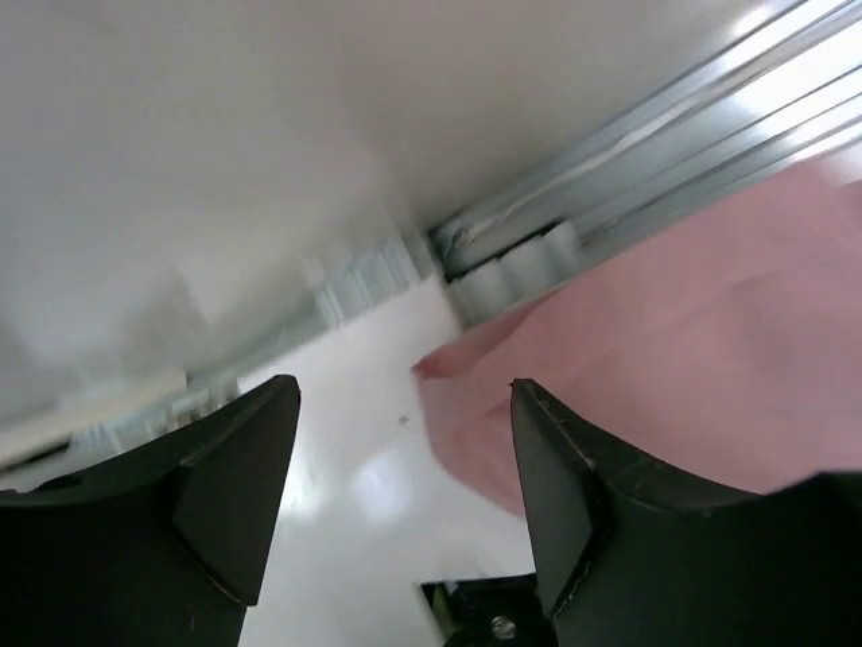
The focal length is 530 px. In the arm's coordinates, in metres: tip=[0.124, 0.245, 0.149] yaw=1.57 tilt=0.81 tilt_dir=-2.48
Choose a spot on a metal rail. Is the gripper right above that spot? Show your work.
Metal rail: at (633, 174)
Going straight down, the gripper lands at: (572, 293)
Offset right in the picture ≈ 0.020 m
Offset up in the picture ≈ 0.058 m
Picture right, in the arm's axes = (cos(yaw), sin(yaw)) = (cos(1.57), sin(1.57)) = (0.001, 1.000)
Picture up, in the arm's axes = (-sin(yaw), cos(yaw)) = (-1.000, 0.001)
Move = offset right · picture right + offset up · picture up = 0.020 · (0.001, 1.000) + 0.058 · (-1.000, 0.001) = (-0.058, 0.020) m
Goal = tip + move = (0.124, 0.245) + (-0.058, 0.020) = (0.066, 0.265) m
Length of the move = √((-0.058)² + 0.020²) = 0.061 m
Lined up (within 0.02 m)? 0.061 ≥ 0.02, so no
